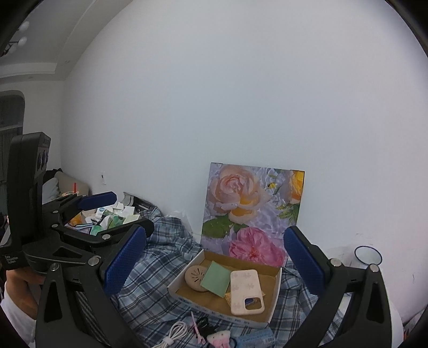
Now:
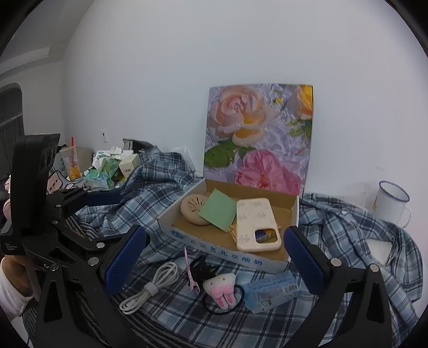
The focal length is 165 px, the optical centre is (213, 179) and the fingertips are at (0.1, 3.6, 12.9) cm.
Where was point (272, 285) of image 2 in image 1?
[256, 338]
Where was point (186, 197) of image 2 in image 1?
[189, 269]
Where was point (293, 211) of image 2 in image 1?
[276, 279]
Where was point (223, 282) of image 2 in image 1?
[222, 336]
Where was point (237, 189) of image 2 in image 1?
[232, 261]
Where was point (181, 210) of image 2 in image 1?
[185, 280]
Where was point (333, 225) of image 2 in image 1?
[308, 292]
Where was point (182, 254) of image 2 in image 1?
[188, 314]
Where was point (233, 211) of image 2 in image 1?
[228, 280]
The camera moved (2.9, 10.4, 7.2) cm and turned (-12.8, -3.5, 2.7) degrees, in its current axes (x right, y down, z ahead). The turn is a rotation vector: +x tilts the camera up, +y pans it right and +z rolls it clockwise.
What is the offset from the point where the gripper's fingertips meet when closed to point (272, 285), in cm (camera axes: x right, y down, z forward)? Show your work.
Match in image 1: (256, 338)
Lens distortion: too large to triangulate
Depth ~ 16.6 cm
Right of the camera ~ 7.4 cm
Down from the camera ~ 13.4 cm
Offset = (right, down, depth) - fingertips = (7.4, 13.4, 16.6) - (0.1, 3.6, 12.9) = (7.3, 9.8, 3.7) cm
Is that point where the fingertips would close? no
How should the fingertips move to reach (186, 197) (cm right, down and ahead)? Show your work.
Match in image 1: (189, 269)
Lens distortion: too large to triangulate
Depth ~ 34.9 cm
Right of the camera ~ -5.8 cm
Down from the camera ~ 4.1 cm
Offset = (right, down, depth) - fingertips = (-5.8, 4.1, 34.9) - (0.1, 3.6, 12.9) = (-5.9, 0.5, 22.0) cm
Is that point where the fingertips would close? no
